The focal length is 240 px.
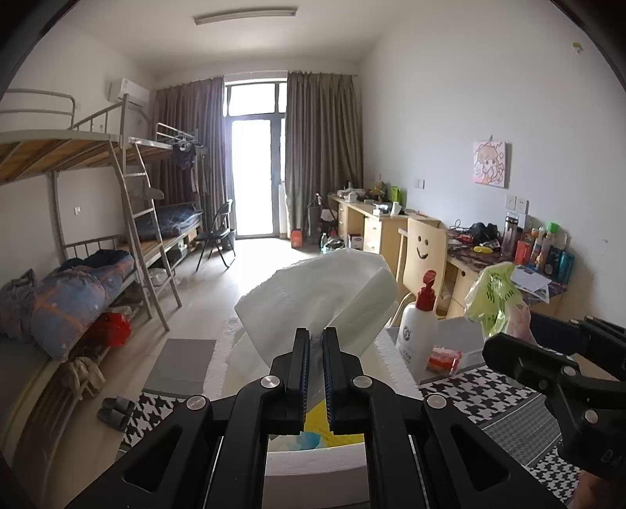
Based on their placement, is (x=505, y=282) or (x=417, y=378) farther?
(x=417, y=378)

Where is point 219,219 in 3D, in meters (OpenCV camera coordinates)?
(-1.288, -0.718, 3.048)

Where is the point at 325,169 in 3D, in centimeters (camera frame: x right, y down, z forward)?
(16.6, -158.0, 345.2)

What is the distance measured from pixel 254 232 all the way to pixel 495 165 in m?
3.458

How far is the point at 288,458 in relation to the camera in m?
0.116

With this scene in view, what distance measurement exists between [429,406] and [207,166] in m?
3.779

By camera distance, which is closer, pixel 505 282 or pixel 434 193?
pixel 505 282

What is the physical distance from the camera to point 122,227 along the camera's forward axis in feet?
7.946

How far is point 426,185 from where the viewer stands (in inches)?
76.36

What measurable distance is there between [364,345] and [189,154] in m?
2.942

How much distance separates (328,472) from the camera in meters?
0.107

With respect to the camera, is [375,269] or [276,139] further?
[276,139]

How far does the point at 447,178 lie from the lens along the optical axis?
5.320ft

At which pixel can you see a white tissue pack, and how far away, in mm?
(325,290), 139 mm

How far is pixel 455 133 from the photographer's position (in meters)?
1.393

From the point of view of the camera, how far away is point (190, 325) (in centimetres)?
166.7

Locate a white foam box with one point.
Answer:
[313,466]

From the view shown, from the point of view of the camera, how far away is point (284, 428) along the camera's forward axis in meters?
0.067

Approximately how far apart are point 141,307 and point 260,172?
263.4 centimetres
